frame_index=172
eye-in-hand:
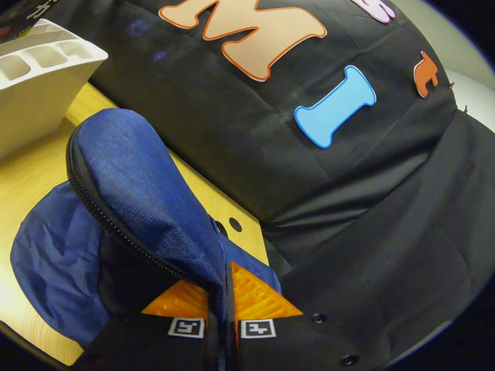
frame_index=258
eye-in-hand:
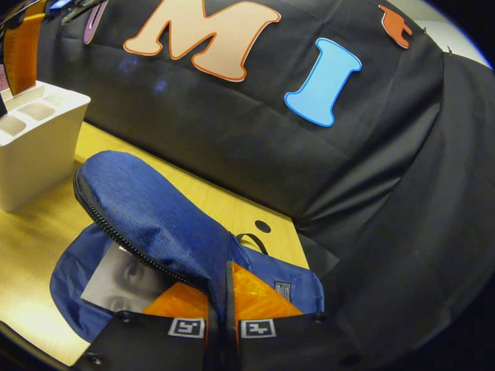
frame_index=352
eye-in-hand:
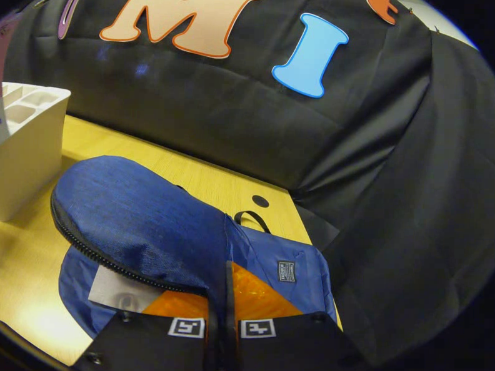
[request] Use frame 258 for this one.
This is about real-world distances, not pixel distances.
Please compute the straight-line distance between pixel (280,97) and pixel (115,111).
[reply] 20.3 inches.
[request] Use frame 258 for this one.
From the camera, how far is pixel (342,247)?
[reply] 30.3 inches.
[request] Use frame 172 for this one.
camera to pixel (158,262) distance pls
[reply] 3.6 inches.
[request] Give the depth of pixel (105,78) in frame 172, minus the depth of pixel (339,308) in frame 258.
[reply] -8.0 inches.
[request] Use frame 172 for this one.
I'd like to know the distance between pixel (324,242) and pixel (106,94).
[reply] 40.8 inches.
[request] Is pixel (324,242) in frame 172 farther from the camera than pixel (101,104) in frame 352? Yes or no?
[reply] Yes.
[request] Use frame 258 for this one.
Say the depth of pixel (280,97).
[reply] 19.6 inches.
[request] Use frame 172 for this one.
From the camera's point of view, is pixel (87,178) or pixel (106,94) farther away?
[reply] Pixel (106,94).
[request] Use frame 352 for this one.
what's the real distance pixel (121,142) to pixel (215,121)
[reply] 11.2 inches.
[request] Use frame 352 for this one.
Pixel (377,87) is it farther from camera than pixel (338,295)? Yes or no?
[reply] No.
